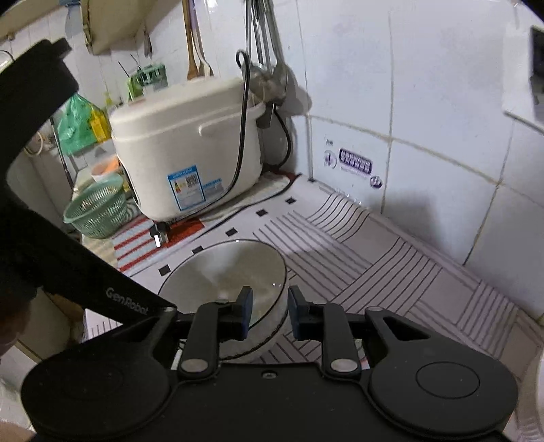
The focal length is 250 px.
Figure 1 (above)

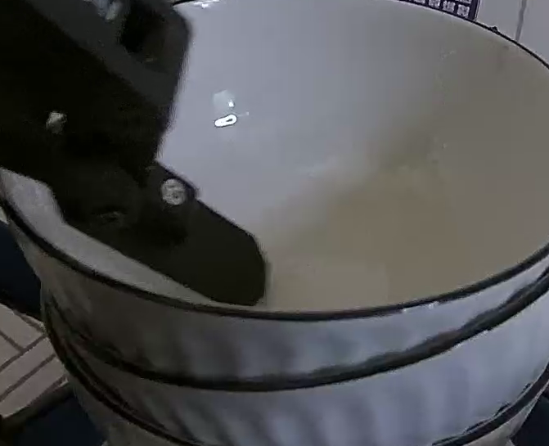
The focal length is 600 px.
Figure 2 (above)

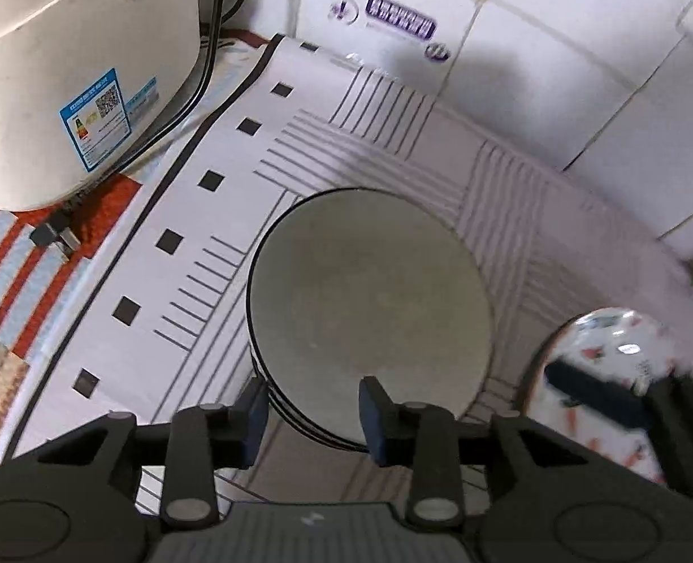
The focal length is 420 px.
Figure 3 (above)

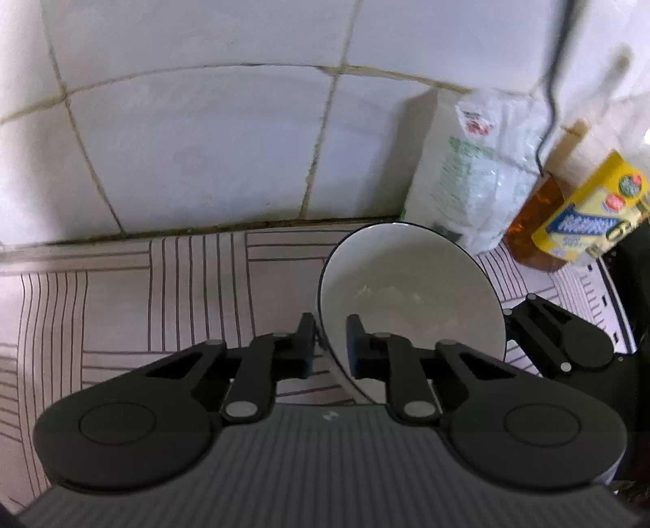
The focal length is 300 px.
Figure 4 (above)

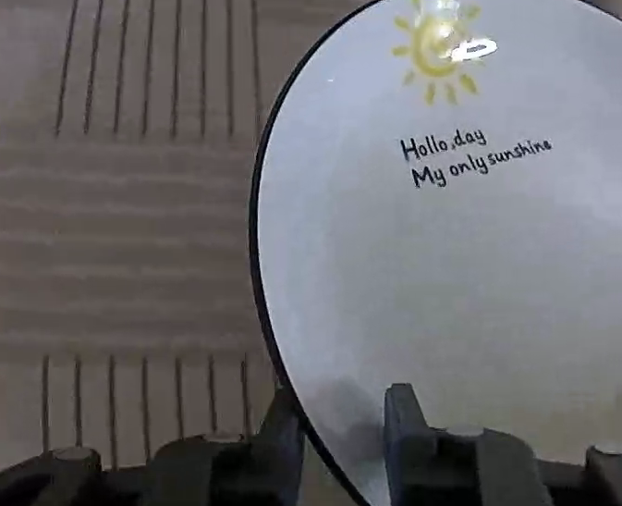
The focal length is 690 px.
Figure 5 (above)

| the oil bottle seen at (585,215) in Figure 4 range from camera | 20.3 cm |
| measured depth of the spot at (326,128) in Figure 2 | 15.9 cm |
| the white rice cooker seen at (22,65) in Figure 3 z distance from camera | 15.4 cm |
